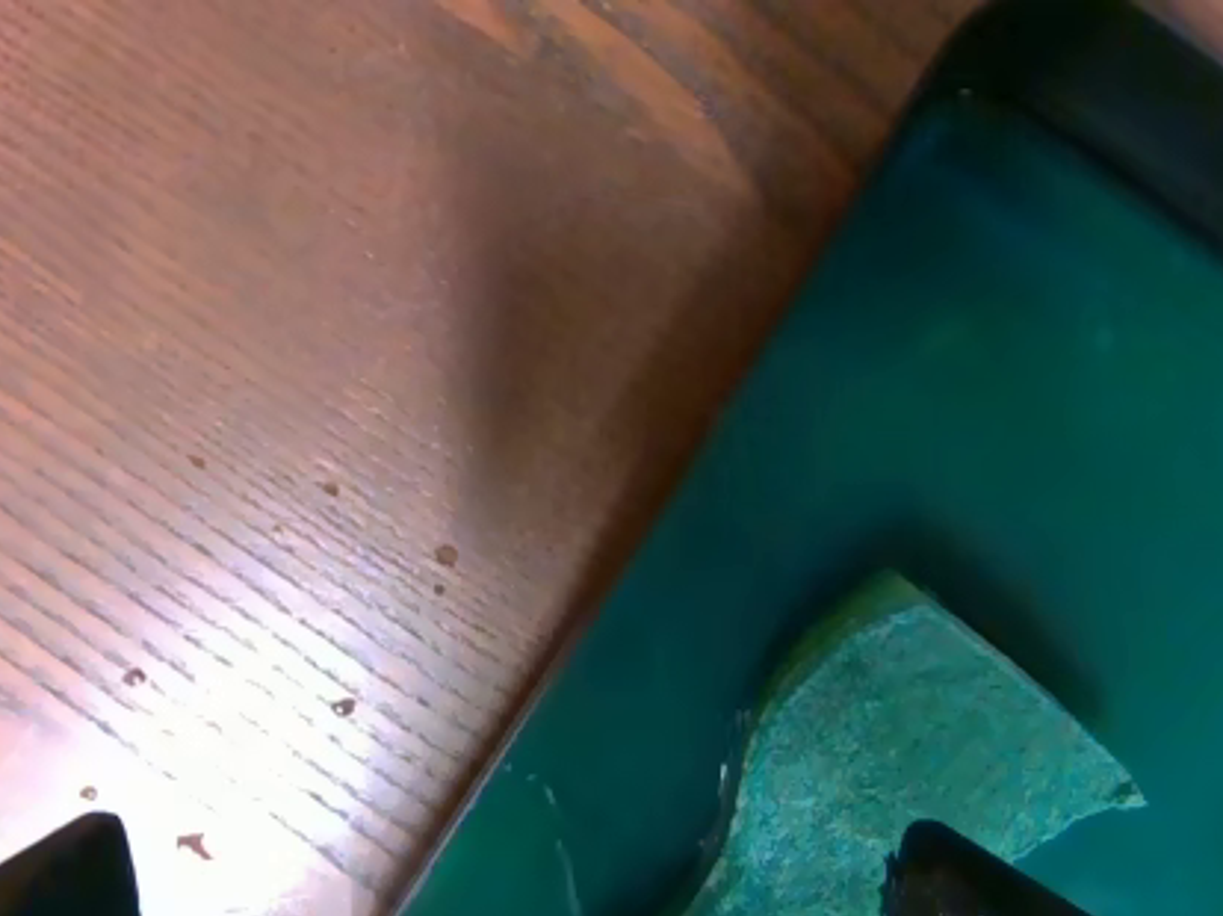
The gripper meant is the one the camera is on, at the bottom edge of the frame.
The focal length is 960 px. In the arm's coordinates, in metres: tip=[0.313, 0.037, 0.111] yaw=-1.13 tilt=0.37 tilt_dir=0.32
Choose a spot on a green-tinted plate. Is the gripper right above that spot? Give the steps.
Green-tinted plate: at (1047, 424)
Spot straight below the gripper: (479, 633)
Offset right in the picture ≈ 0.129 m
Offset up in the picture ≈ 0.050 m
Picture right, in the arm's axes = (cos(yaw), sin(yaw)) = (cos(-1.13), sin(-1.13)) = (0.427, -0.904)
Picture up, in the arm's axes = (-sin(yaw), cos(yaw)) = (0.904, 0.427)
Move = offset right * picture right + offset up * picture up = 0.129 * (0.427, -0.904) + 0.050 * (0.904, 0.427) = (0.100, -0.095) m
Target = tip + move = (0.313, 0.037) + (0.100, -0.095) = (0.413, -0.058) m
Distance to move = sqrt(0.100^2 + (-0.095)^2) = 0.138 m
Lined up (within 0.02 m)? 0.138 >= 0.02, so no
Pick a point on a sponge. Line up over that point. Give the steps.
Sponge: at (908, 734)
Spot straight below the gripper: (479, 633)
Offset right in the picture ≈ 0.088 m
Offset up in the picture ≈ -0.015 m
Picture right, in the arm's axes = (cos(yaw), sin(yaw)) = (cos(-1.13), sin(-1.13)) = (0.427, -0.904)
Picture up, in the arm's axes = (-sin(yaw), cos(yaw)) = (0.904, 0.427)
Move = offset right * picture right + offset up * picture up = 0.088 * (0.427, -0.904) + (-0.015) * (0.904, 0.427) = (0.024, -0.086) m
Target = tip + move = (0.313, 0.037) + (0.024, -0.086) = (0.337, -0.049) m
Distance to move = sqrt(0.024^2 + (-0.086)^2) = 0.089 m
Lined up already (within 0.02 m)? 0.089 >= 0.02, so no
